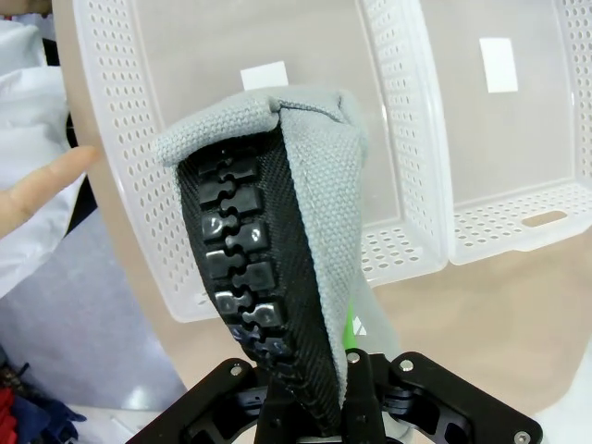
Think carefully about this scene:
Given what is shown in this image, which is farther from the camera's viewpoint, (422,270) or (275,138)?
(422,270)

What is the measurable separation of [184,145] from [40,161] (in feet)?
1.08

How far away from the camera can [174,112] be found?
0.25m

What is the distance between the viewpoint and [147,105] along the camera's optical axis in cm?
24.2

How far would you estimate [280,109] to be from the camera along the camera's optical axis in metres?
0.07

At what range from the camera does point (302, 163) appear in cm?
6.9

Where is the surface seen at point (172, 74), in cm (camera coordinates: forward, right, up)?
(24.3, -10.3, 12.6)

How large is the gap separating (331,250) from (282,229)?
0.01m

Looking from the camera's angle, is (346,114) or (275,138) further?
(346,114)

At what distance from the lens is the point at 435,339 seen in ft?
1.14

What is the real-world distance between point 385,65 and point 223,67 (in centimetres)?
12.6

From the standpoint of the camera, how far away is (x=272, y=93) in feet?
0.23

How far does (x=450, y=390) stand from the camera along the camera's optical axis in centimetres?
8.5

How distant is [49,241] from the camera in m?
0.33

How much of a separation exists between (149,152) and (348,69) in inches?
6.68

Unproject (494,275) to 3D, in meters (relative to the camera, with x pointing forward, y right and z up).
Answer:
(0.316, 0.212, -0.051)

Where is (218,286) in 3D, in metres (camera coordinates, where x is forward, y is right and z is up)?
(0.064, -0.016, -0.011)

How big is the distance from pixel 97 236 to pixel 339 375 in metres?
1.50

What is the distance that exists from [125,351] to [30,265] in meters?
1.48

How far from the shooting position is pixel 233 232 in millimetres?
62

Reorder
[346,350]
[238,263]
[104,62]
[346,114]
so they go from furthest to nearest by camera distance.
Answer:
[104,62] → [346,350] → [346,114] → [238,263]

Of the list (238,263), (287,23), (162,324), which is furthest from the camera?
(162,324)

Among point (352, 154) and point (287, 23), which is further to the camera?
point (287, 23)
